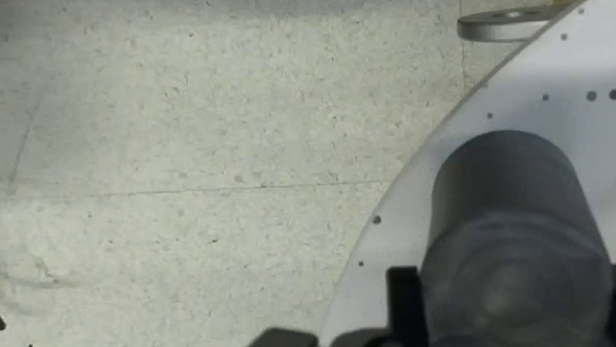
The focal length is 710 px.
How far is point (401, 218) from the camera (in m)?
0.23
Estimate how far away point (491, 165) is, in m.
0.19
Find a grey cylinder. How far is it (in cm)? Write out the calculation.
Pixel: (518, 264)
Endpoints: (426, 253), (606, 253)
Span in pixels = 606 − 426 = 180 px
Real span ≈ 3.8 cm
Depth = focal length × real span / span in pixels = 710 × 3.8 / 180 = 15.0 cm
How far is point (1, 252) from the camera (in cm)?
93.1
